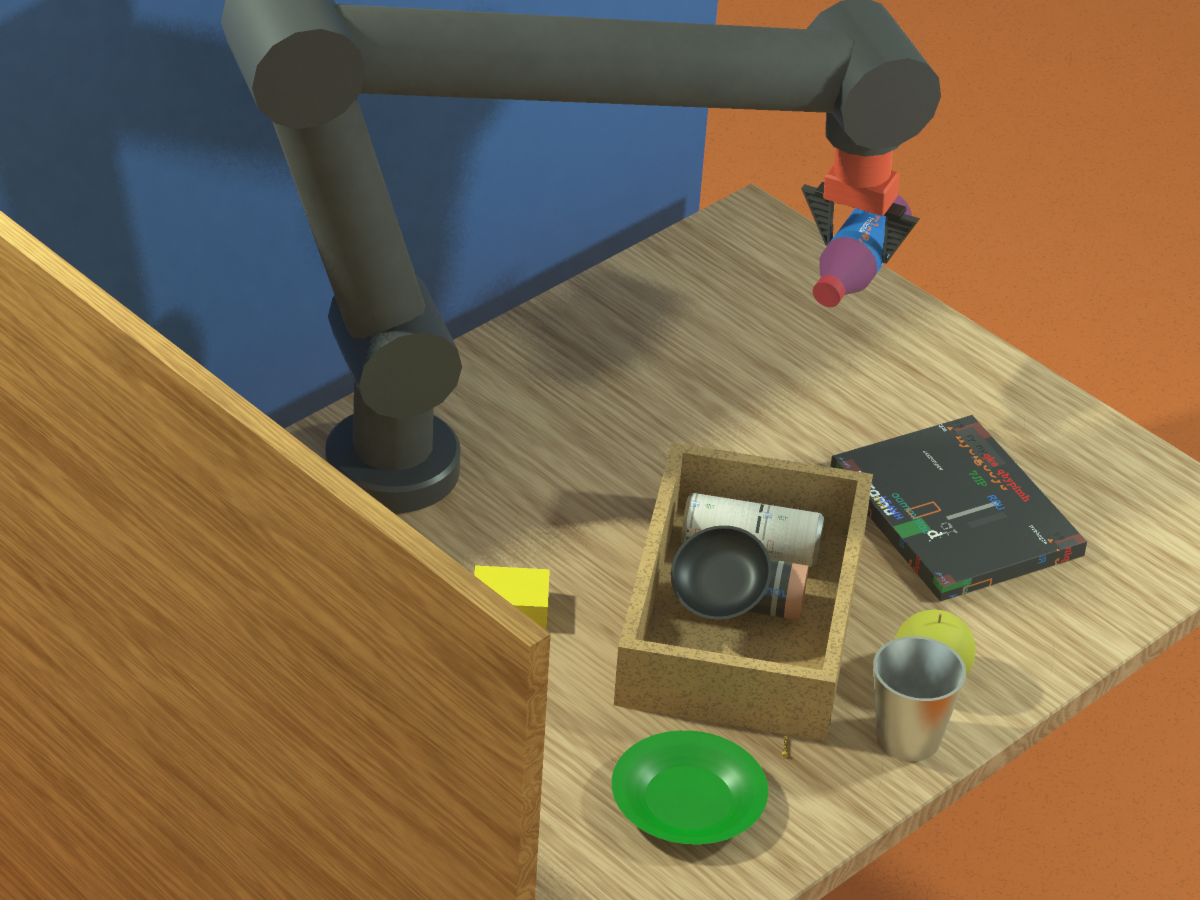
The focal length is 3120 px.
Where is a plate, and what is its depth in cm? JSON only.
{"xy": [689, 787], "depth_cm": 280.9}
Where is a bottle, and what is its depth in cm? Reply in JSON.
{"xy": [852, 256], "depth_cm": 311.1}
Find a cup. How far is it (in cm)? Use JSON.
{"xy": [915, 695], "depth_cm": 288.3}
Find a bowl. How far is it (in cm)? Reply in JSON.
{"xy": [721, 572], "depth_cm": 295.7}
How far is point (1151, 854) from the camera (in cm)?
370.6
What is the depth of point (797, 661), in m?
2.944
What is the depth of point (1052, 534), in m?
3.078
